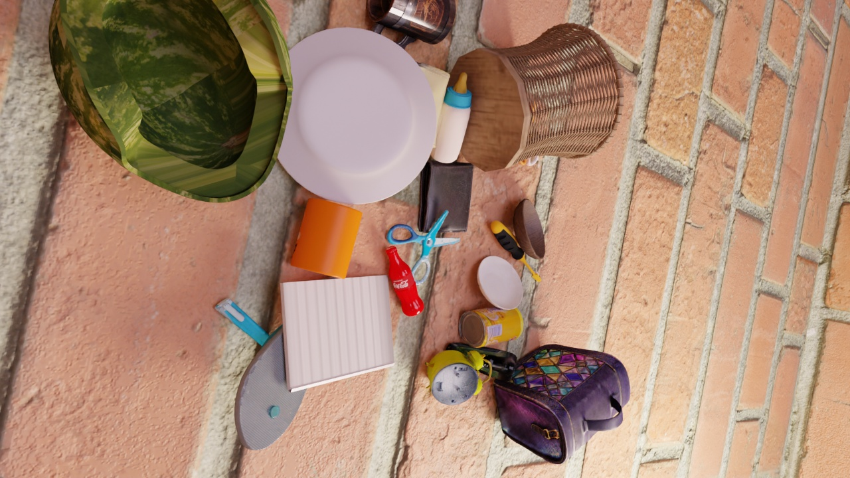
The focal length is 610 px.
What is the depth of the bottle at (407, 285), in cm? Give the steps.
Edges: (389, 246), (415, 315)
Physical size across the line of sight ≈ 11.8 cm
Apparent size = √((415 − 389)² + (315 − 246)²) = 74 px
Depth = focal length × physical size ÷ apparent size = 610 × 11.8 ÷ 74 = 97.3 cm
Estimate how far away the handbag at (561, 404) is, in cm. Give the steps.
Edges: (495, 395), (629, 395)
Physical size across the line of sight ≈ 25.1 cm
Apparent size = 629 − 495 = 134 px
Depth = focal length × physical size ÷ apparent size = 610 × 25.1 ÷ 134 = 114.3 cm
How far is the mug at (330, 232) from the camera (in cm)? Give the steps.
Edges: (337, 203), (317, 273)
Physical size across the line of sight ≈ 10.3 cm
Apparent size = √((337 − 317)² + (273 − 203)²) = 73 px
Depth = focal length × physical size ÷ apparent size = 610 × 10.3 ÷ 73 = 86.1 cm
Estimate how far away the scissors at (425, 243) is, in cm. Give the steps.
Edges: (391, 245), (446, 209)
Physical size across the line of sight ≈ 10.6 cm
Apparent size = √((446 − 391)² + (245 − 209)²) = 66 px
Depth = focal length × physical size ÷ apparent size = 610 × 10.6 ÷ 66 = 98.0 cm
